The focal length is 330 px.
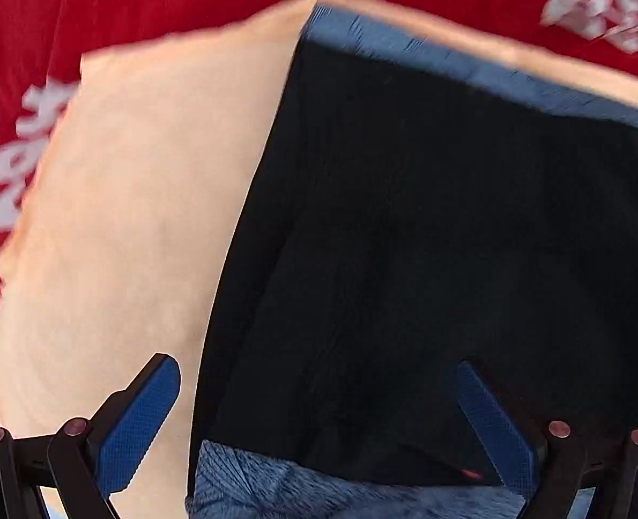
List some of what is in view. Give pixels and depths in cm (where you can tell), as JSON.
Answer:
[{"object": "pants", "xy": [446, 244], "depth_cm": 16.3}, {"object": "peach cloth", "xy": [124, 216], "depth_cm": 20.9}, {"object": "blue band", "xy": [312, 512]}]

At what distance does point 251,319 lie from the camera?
0.509ft

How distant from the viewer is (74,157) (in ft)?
0.769

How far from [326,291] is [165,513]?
171 millimetres

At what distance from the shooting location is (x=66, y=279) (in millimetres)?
196

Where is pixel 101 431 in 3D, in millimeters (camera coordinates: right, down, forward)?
(-55, 45, 63)

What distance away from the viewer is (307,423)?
138 mm

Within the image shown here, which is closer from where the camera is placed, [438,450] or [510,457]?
[510,457]

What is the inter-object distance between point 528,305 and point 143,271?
0.757 ft

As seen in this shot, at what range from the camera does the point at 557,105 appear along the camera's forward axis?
0.191 m

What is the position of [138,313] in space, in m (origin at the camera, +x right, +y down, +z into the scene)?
(-0.114, 0.034, 0.186)

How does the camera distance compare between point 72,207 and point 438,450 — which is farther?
point 72,207

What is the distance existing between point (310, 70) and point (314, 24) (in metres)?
0.048

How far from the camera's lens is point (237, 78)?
246 millimetres

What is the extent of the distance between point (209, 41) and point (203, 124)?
0.375 ft

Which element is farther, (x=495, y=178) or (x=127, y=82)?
(x=127, y=82)

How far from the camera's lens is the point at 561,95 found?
19.3cm

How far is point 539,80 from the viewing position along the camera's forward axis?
198 millimetres
